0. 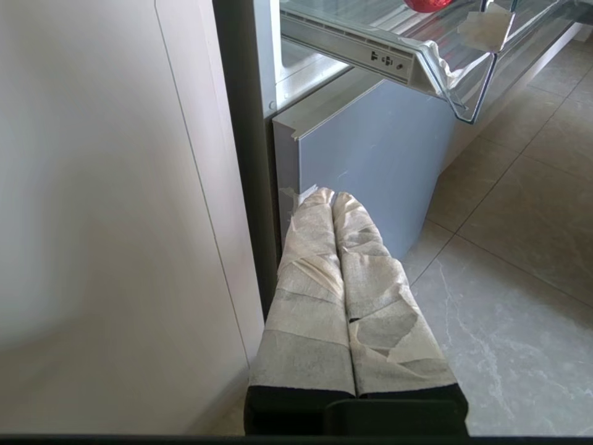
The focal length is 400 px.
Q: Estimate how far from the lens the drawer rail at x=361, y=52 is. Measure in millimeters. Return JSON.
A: {"result_mm": 476}
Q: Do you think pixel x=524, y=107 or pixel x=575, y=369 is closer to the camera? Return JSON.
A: {"result": "pixel x=575, y=369"}
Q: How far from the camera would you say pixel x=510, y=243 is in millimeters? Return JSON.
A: {"result_mm": 1387}
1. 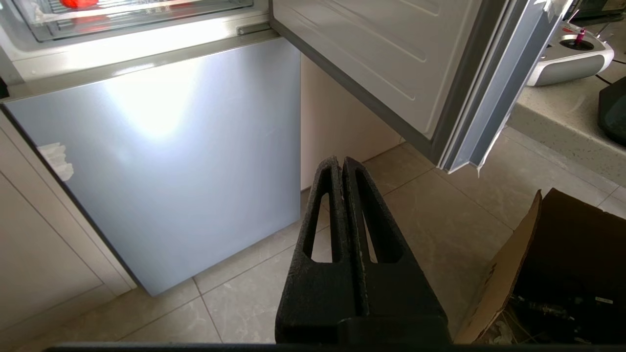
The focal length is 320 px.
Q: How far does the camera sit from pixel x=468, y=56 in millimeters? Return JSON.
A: {"result_mm": 333}
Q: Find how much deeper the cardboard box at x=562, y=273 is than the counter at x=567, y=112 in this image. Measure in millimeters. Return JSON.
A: {"result_mm": 600}
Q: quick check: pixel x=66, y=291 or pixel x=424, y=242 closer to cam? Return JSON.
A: {"result": "pixel x=66, y=291"}
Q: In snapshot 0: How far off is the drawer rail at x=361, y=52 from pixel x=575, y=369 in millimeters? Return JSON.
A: {"result_mm": 1117}
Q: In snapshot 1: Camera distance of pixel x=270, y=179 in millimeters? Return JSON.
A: {"result_mm": 1057}
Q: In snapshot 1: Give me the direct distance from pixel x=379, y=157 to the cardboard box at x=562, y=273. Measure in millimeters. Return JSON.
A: {"result_mm": 874}
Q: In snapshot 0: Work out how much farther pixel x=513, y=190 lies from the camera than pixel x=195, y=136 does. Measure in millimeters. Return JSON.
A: {"result_mm": 1069}
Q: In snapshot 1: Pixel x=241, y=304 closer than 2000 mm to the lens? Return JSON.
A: {"result": true}
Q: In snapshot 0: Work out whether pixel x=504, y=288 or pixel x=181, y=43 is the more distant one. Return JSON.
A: {"result": "pixel x=504, y=288"}
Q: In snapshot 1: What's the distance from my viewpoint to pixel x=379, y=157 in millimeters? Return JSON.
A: {"result_mm": 1636}
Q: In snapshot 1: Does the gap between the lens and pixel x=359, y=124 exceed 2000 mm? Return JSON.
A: {"result": false}
